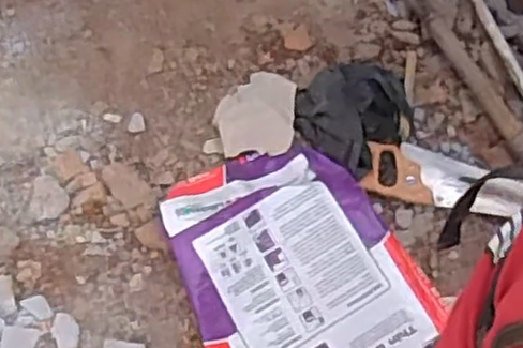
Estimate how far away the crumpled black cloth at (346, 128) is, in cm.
157.2
